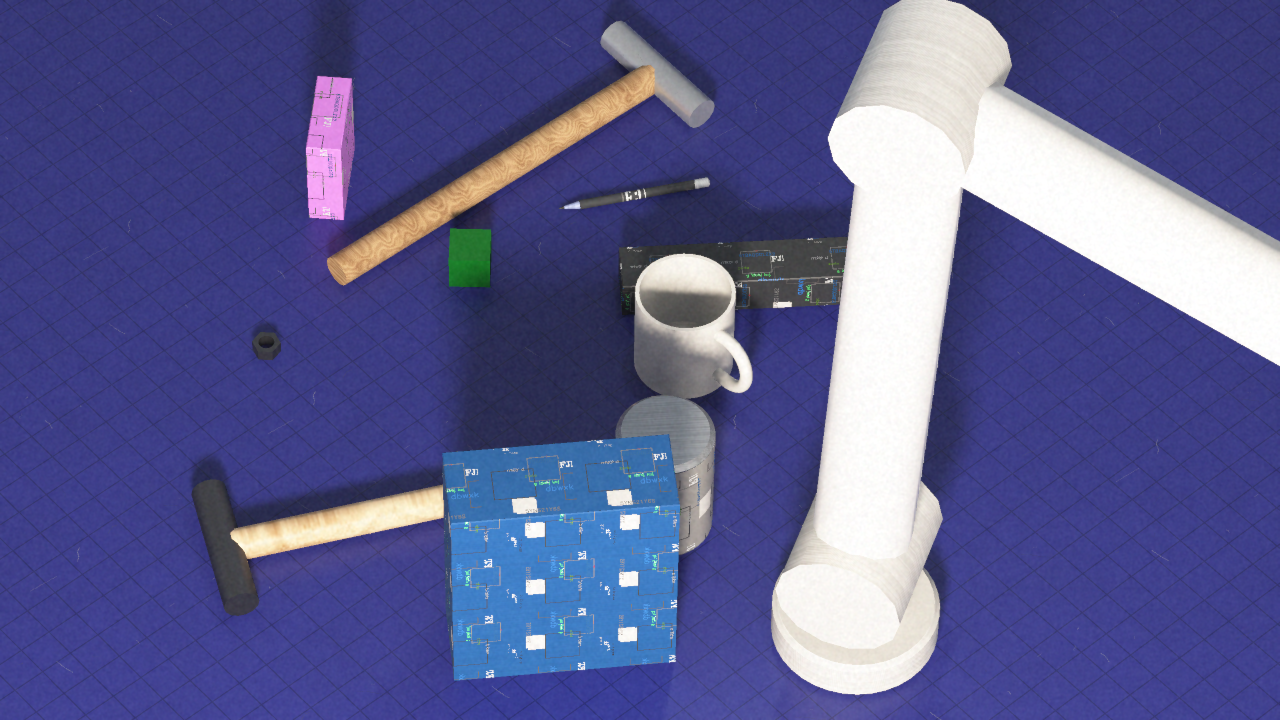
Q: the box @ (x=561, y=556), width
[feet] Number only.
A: 0.6
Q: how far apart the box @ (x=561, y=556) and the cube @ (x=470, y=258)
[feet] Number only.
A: 1.3
